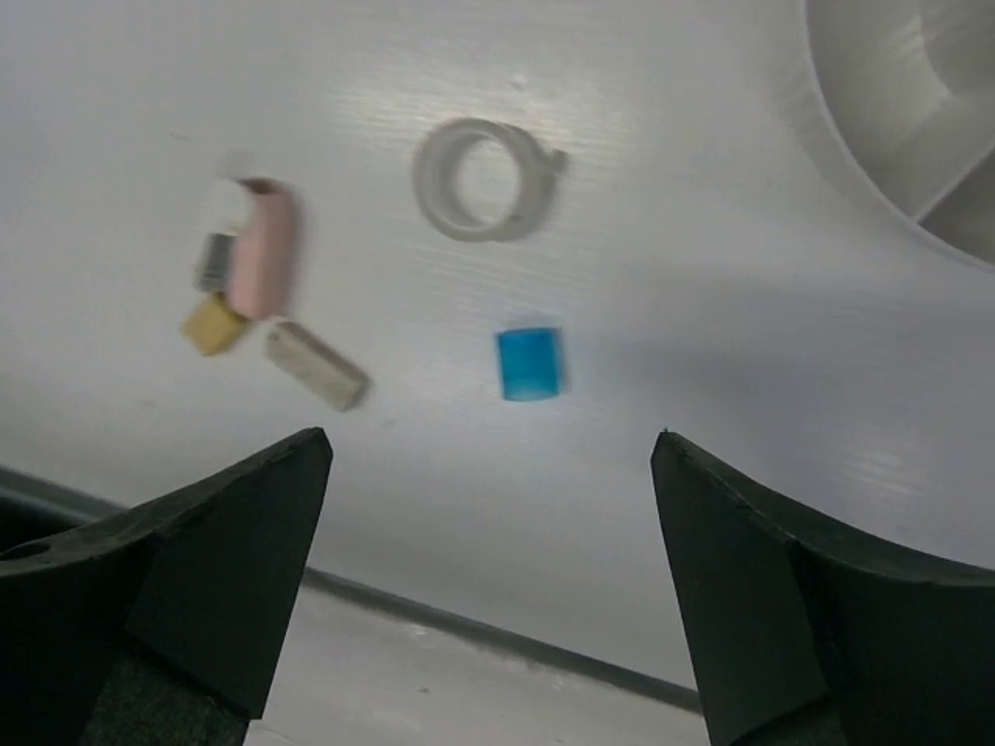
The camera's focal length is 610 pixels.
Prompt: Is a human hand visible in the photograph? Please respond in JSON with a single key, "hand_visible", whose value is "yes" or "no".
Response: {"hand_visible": "no"}

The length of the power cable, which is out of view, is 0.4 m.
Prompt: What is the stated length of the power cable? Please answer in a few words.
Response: 0.4 m

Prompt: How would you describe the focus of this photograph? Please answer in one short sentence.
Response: The image is somewhat blurry, with the objects on the surface appearing soft.

Prompt: What's the camera's distance to the spot @ (265, 246) in centimetres? No need to be exact.
Response: Around 28 centimetres.

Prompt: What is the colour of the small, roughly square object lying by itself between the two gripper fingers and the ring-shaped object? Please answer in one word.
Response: Blue

Prompt: Which side of the fingers is the white divided tub @ (886, 94) on, and how far over in centimetres? No need to be exact.
Response: 13 centimetres right, approximately.

